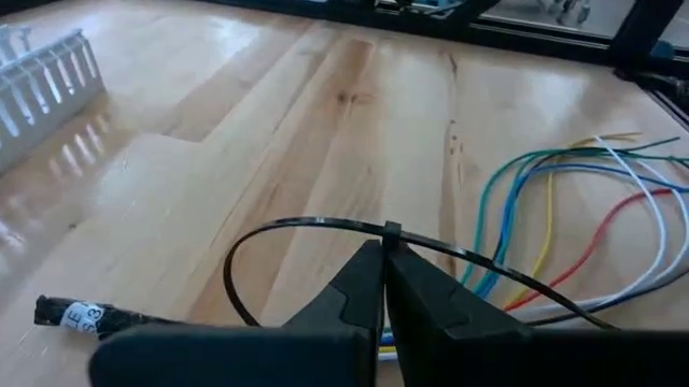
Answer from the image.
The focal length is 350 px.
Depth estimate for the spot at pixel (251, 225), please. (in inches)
In this image, the depth of the spot at pixel (251, 225) is roughly 7.7in.
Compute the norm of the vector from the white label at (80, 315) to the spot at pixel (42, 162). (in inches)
The 3D distance between the white label at (80, 315) and the spot at pixel (42, 162) comes to 5.4in.
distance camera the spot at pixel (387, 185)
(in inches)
In this image, the depth of the spot at pixel (387, 185) is roughly 9.2in.
